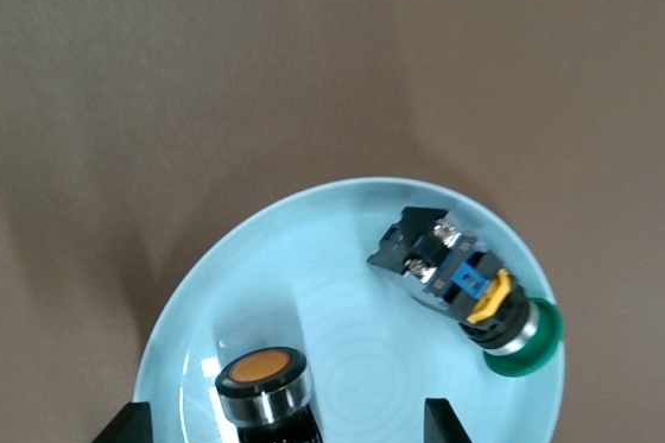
### The blue plate @ <341, 291> sits on which side of the fingers, left or right?
Right

### remaining gripper advance to the blue plate @ <341, 291>? [centimeters]
3.4 centimetres

### To line the tool tip up with the blue plate @ <341, 291>, do you move up or down in the image?
Up

### How far is the orange switch @ <273, 410> laterally from where the fingertips are? [centimeters]
Left: 0.5 centimetres

